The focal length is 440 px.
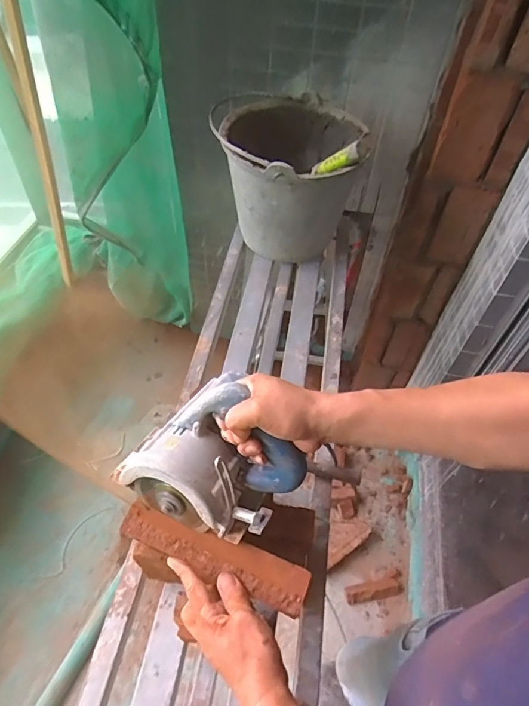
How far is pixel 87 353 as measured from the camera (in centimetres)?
168.9

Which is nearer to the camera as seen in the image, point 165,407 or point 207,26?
point 207,26

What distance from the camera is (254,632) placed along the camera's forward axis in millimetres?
414

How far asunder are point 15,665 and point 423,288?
1470 millimetres

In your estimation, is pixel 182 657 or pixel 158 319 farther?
pixel 158 319

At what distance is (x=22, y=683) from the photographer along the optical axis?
1121 millimetres

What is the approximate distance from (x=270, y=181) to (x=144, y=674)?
784 millimetres

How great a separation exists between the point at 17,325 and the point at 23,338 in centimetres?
4.7

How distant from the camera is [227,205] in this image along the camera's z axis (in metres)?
1.303

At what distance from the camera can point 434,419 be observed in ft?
1.368

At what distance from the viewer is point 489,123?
2.975ft

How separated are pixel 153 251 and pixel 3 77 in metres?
0.684

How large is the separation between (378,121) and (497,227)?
392 millimetres

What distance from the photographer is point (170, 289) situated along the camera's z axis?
1.540 m

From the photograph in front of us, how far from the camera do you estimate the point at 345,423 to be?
425 mm

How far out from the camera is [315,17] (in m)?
0.978

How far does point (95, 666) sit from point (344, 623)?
0.893 metres

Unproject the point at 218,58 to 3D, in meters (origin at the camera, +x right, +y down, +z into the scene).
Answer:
(-0.109, -0.695, 1.049)

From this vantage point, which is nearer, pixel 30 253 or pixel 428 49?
pixel 428 49

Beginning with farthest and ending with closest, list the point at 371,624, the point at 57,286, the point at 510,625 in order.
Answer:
1. the point at 57,286
2. the point at 371,624
3. the point at 510,625

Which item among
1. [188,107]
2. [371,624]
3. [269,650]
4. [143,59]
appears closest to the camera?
[269,650]

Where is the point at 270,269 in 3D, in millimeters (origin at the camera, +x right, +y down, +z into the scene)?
(13, -194, 1029)

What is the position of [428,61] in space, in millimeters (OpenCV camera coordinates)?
(354, -628, 957)
